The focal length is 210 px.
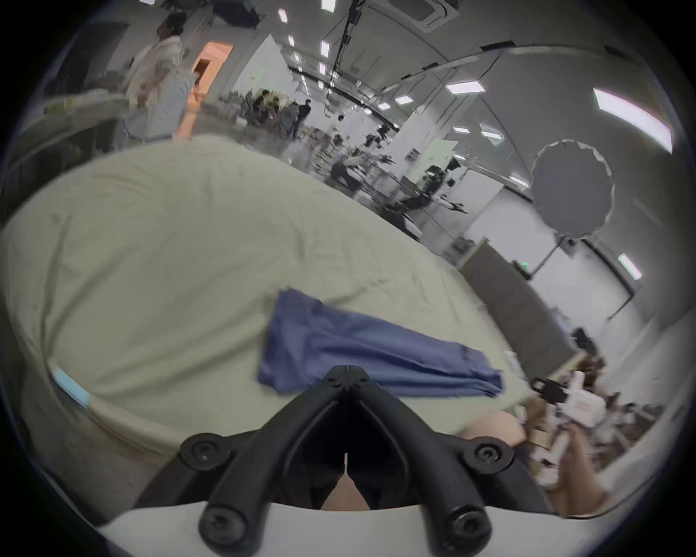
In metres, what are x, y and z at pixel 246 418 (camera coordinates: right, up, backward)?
(-0.099, -0.135, -0.155)

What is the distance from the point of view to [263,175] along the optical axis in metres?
0.66

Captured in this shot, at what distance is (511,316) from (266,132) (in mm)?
6755

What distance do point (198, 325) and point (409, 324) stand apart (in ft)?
1.39

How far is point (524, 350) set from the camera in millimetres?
892

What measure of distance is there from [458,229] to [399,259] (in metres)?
2.76

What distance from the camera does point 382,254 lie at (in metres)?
0.71

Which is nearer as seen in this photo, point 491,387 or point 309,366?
point 309,366

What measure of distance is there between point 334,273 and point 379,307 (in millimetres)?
123

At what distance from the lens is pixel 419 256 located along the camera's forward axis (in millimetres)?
1066

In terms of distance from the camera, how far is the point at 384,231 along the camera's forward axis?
3.317 ft

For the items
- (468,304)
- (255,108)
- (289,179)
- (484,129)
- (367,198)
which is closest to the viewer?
(289,179)

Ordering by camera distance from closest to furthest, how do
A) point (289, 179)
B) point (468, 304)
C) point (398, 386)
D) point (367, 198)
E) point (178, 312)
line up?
1. point (178, 312)
2. point (398, 386)
3. point (289, 179)
4. point (468, 304)
5. point (367, 198)

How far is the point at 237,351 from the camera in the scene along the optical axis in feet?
0.66

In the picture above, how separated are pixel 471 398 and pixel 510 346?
94.4cm

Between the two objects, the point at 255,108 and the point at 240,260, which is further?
the point at 255,108

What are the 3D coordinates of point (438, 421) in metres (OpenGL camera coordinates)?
(0.160, -0.249, -0.284)

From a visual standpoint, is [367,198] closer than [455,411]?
No

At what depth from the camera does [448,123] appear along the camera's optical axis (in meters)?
4.67

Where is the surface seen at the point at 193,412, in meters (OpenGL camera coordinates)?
(-0.141, -0.121, -0.126)

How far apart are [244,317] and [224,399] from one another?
0.355ft

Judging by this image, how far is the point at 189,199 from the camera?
32.4 cm

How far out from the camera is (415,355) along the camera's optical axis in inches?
13.92
